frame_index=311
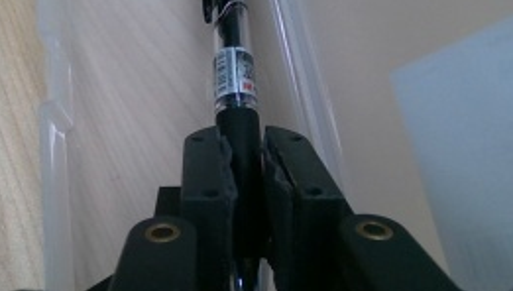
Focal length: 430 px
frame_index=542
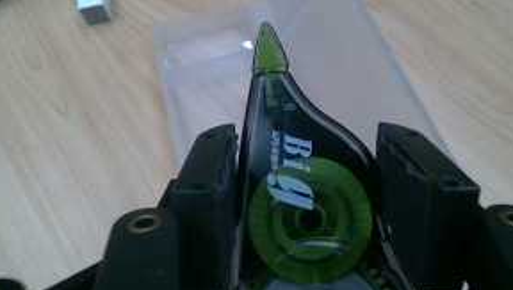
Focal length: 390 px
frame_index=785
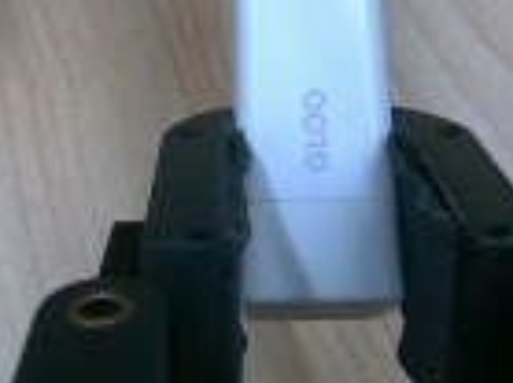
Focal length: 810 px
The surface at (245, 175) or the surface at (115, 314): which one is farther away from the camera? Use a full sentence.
Of the surface at (245, 175) and the surface at (115, 314), the one farther from the camera is the surface at (245, 175).
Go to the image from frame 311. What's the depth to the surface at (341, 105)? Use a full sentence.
The picture puts the surface at (341, 105) at a depth of 14.5 cm.
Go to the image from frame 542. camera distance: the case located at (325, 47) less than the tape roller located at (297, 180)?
no
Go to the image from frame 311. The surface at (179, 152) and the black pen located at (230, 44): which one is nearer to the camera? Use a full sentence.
The nearer to the camera, of the surface at (179, 152) and the black pen located at (230, 44), is the black pen located at (230, 44).
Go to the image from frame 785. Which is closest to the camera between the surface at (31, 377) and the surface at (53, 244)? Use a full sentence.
Weighing the surface at (31, 377) against the surface at (53, 244) for camera distance, the nearer is the surface at (31, 377).
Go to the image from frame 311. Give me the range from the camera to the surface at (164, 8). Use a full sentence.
From the look of it, the surface at (164, 8) is 14.4 cm from the camera.
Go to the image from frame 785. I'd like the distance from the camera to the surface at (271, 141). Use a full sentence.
The camera is separated from the surface at (271, 141) by 9.5 cm.
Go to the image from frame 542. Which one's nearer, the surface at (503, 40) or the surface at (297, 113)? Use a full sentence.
For the surface at (503, 40) versus the surface at (297, 113), closer to the camera is the surface at (297, 113).
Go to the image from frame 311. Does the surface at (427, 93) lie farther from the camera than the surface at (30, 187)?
yes
